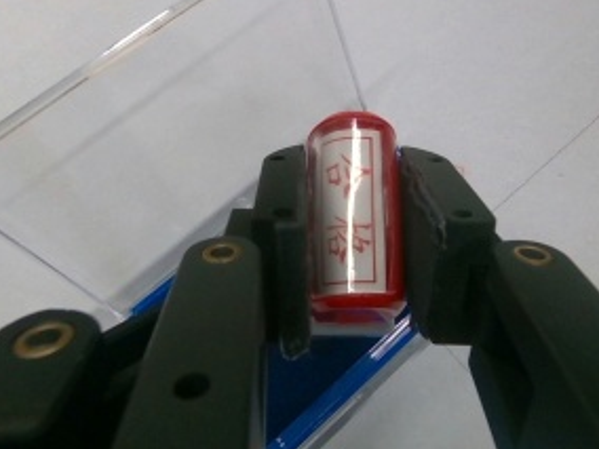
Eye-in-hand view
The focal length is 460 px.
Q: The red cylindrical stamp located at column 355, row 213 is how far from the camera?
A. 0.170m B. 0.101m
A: B.
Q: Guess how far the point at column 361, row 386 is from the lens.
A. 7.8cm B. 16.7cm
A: B.
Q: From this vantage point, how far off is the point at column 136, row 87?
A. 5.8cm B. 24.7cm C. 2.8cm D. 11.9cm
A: B.
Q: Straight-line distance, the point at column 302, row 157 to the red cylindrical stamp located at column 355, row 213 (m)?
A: 0.019m
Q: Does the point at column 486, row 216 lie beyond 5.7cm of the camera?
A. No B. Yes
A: B.
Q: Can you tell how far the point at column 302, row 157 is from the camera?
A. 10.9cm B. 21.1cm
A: A.
